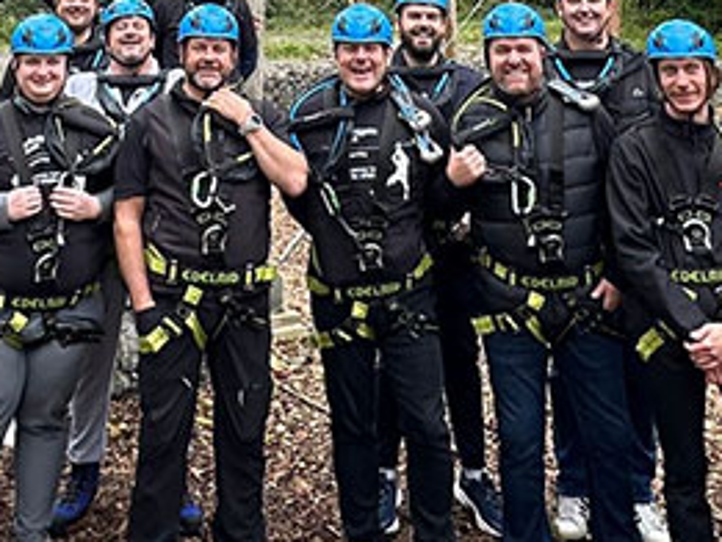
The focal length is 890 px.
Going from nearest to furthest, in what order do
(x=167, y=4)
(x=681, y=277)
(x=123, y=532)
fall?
1. (x=681, y=277)
2. (x=123, y=532)
3. (x=167, y=4)

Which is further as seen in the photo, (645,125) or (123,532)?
(123,532)

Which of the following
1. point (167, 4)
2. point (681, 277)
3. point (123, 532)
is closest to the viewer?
point (681, 277)

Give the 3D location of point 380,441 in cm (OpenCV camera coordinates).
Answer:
(8, 77, 433)

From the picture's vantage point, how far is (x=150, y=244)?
3.46m

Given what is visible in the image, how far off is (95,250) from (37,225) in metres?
0.26

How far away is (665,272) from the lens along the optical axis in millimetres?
3366

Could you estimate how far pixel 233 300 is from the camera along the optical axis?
351 cm

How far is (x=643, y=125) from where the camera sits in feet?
11.4

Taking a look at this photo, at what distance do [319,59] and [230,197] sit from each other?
685 inches

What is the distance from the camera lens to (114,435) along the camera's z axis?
5.20 metres

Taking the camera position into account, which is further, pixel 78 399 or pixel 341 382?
pixel 78 399

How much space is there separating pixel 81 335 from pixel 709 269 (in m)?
2.43

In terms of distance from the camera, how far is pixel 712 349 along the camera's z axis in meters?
3.31

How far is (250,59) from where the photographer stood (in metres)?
5.26

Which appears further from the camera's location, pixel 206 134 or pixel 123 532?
pixel 123 532

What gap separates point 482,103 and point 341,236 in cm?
82

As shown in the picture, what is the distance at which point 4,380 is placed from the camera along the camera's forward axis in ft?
11.5

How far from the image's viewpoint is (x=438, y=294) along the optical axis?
422 centimetres

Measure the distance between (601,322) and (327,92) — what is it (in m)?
1.45

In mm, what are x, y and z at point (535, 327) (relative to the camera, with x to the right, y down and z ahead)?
(677, 207, 3615)

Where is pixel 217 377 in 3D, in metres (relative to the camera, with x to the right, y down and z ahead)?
(-0.58, 0.41, 3.60)

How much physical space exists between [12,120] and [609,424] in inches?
105
